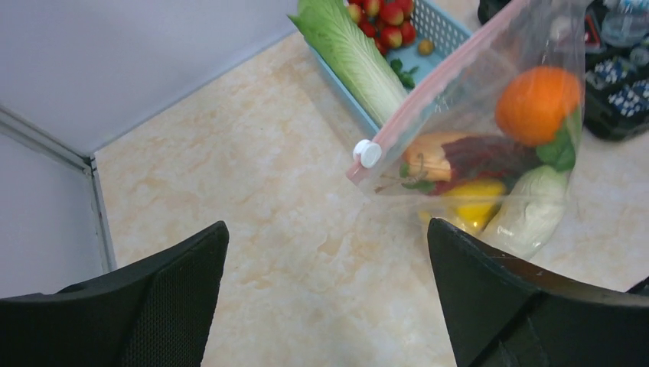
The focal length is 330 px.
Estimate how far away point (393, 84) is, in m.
0.48
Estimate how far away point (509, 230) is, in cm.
31.1
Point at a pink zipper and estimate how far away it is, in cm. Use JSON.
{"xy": [431, 87], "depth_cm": 22.0}
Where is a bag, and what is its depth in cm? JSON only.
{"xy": [471, 149], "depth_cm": 28.0}
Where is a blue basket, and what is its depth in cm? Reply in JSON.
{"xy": [438, 28], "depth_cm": 55.6}
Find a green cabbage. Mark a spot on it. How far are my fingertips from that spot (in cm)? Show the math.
Where the fingertips would meet: at (329, 226), depth ≈ 14.9 cm
Green cabbage: at (334, 36), depth ≈ 50.4 cm
Ahead = object depth - fingertip depth = 50.4 - 14.9 = 35.5 cm
Right of the fingertips ≈ 0.8 cm
Down from the fingertips ≈ -24.5 cm
Total distance = √(ahead² + right² + down²) = √(35.5² + 0.8² + (-24.5)²) = 43.1 cm
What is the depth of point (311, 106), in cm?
61.3
